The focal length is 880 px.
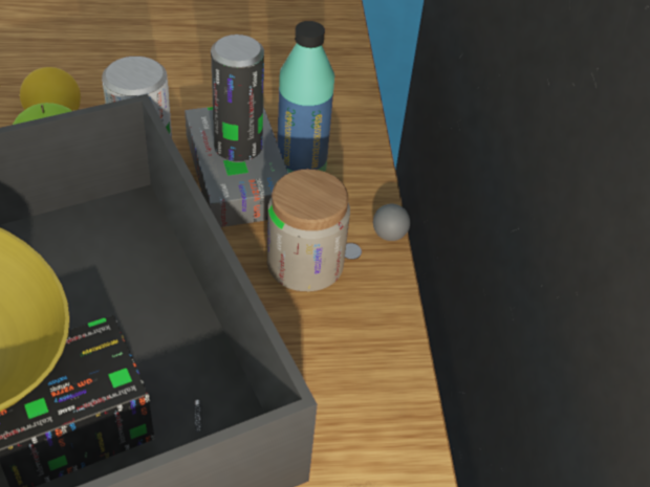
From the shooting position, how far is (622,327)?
699 mm

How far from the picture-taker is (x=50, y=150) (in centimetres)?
88.2

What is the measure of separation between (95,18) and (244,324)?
0.61m

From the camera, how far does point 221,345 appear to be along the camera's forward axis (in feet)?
2.74

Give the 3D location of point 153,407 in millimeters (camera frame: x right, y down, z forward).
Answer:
(-151, 145, 786)

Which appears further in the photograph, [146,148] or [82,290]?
[146,148]

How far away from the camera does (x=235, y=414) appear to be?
0.79 meters

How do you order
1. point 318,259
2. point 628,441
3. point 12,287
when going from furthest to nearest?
point 318,259
point 12,287
point 628,441

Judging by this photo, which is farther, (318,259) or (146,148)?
(146,148)

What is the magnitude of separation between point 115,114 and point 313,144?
0.695 feet

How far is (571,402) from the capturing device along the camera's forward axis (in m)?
0.81

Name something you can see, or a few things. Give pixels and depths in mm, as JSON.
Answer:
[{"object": "jar", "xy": [307, 229], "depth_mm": 820}, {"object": "box", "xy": [74, 411], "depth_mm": 698}, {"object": "ball", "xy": [50, 88], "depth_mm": 987}, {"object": "bottle", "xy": [305, 101], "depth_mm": 912}]

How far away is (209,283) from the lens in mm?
846

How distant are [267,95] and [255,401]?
0.45 m

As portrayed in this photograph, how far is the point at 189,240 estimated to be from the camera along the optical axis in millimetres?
873

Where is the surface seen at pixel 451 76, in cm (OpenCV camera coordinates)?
(18.0, -23.8, 123.8)

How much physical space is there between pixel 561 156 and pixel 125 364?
438mm

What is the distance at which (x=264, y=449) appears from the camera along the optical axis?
674 mm
